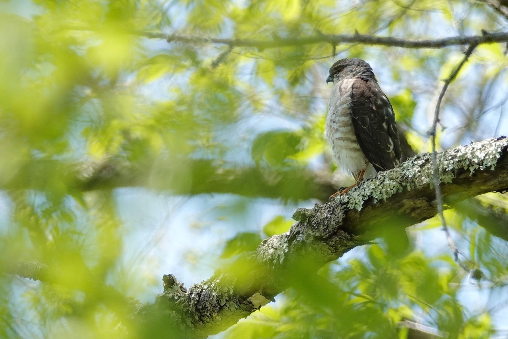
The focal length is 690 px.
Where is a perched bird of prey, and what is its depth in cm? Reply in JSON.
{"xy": [360, 121], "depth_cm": 103.6}
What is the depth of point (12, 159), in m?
0.555
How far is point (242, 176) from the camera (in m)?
0.566
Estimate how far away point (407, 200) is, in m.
0.757
